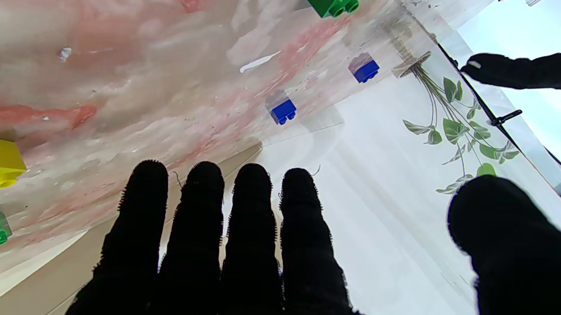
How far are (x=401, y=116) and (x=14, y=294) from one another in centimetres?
92.4

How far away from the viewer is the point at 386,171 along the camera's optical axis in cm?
77.4

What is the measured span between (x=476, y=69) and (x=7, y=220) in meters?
0.486

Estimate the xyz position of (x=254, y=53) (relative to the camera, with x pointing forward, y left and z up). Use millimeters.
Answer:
(224, 21, 82)

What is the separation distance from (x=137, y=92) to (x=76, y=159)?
0.274 feet

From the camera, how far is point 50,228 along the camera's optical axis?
313mm

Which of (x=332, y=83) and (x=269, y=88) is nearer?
(x=269, y=88)

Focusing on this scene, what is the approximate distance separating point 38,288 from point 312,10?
1.555 feet

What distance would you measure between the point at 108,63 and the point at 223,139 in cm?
26.5

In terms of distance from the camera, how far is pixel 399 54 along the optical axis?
1.926 feet

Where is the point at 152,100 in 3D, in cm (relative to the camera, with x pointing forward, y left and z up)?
(19.8, 9.1, 4.1)

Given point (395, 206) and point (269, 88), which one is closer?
point (269, 88)

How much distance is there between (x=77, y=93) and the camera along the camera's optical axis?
144 millimetres

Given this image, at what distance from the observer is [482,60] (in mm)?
335

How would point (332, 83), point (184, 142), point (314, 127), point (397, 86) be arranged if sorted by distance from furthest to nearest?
point (397, 86), point (314, 127), point (332, 83), point (184, 142)

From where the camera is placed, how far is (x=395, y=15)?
1.138 ft

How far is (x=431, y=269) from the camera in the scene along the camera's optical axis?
0.702m

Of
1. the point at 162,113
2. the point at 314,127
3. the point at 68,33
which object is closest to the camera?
the point at 68,33

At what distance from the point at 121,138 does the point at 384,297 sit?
0.615 meters

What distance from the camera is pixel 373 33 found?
359mm

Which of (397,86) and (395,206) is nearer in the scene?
(395,206)

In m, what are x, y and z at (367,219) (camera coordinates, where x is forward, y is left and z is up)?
(0.693, -0.196, -0.142)

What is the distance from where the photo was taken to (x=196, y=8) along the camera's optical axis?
0.142m
